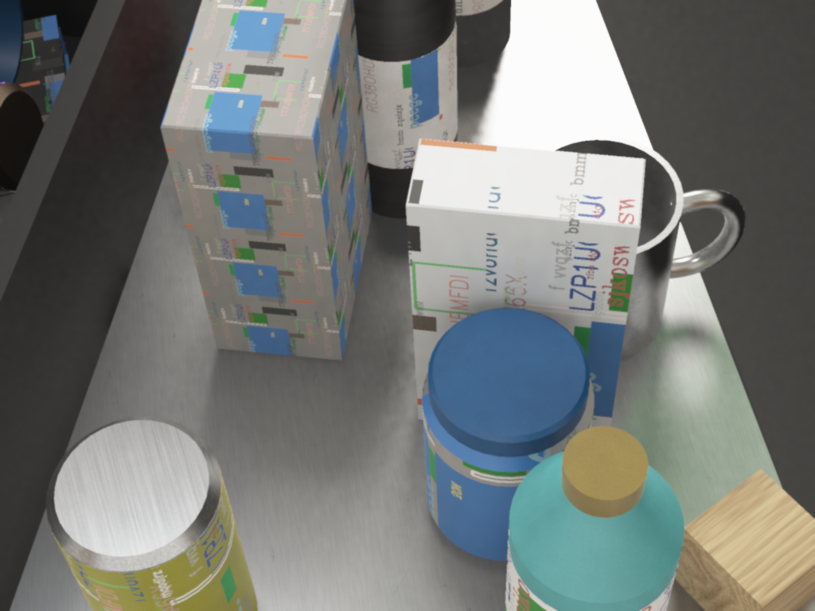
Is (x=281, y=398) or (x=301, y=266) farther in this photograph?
(x=281, y=398)

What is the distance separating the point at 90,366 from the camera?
0.707 metres

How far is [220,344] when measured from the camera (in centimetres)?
71.5

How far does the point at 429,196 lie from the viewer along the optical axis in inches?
22.14

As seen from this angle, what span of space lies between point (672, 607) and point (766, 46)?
1.512 ft

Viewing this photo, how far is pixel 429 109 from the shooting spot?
27.73 inches

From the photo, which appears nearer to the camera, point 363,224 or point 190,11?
point 363,224

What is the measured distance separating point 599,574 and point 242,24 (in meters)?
0.282

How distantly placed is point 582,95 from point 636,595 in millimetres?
370

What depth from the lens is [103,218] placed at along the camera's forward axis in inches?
27.66

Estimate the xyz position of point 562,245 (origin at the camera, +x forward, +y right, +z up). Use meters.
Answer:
(0.566, 0.061, 0.024)

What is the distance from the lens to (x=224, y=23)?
0.623 m

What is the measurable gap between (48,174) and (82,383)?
0.384 ft

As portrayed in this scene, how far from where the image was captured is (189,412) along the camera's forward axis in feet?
2.288

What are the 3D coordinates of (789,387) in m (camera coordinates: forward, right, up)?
(1.018, 0.273, -0.058)

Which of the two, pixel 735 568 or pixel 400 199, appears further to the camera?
pixel 400 199

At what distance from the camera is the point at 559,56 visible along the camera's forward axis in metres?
0.834
